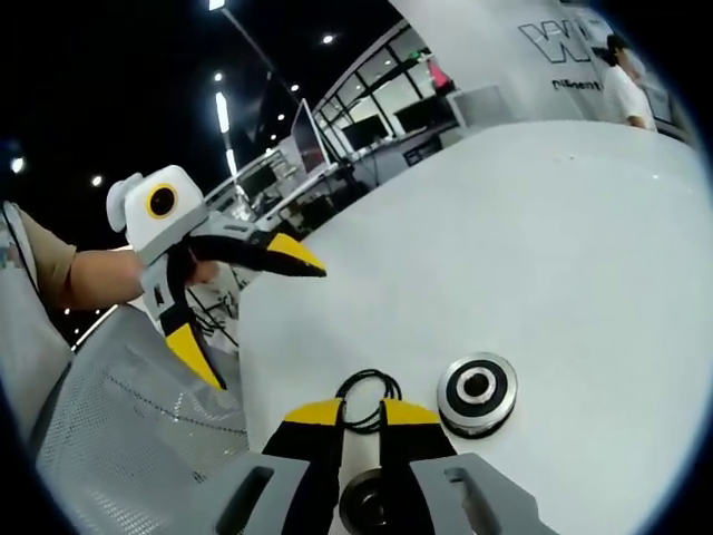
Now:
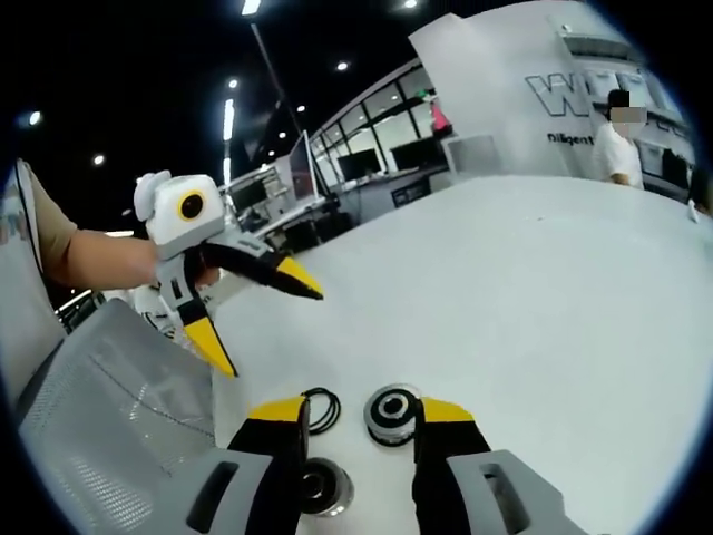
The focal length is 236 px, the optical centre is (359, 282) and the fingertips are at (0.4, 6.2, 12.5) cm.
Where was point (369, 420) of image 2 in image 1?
[444, 406]
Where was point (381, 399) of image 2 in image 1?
[458, 376]
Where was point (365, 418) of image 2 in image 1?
[439, 404]
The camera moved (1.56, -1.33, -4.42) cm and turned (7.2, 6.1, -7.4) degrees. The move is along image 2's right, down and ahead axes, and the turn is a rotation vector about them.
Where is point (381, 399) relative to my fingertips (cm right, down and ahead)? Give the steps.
Match in image 1: (458, 376)
Lens distortion: too large to triangulate
Depth ≈ 14.6 cm
Right of the camera ≈ 1.5 cm
Down from the camera ≈ 8.0 cm
From the fingertips = (right, down, depth) - fingertips = (1.5, 8.0, 14.6) - (0.4, 6.2, 12.5) = (1.1, 1.8, 2.1) cm
Would the fingertips close on that exact spot? no
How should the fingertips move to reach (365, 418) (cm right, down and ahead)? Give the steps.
Match in image 1: (439, 404)
Lens distortion: too large to triangulate
Depth ≈ 13.9 cm
Right of the camera ≈ 0.4 cm
Down from the camera ≈ 9.1 cm
From the fingertips = (right, down, depth) - fingertips = (0.4, 9.1, 13.9) - (0.4, 6.2, 12.5) = (0.0, 2.9, 1.4) cm
Would the fingertips close on that exact spot? no
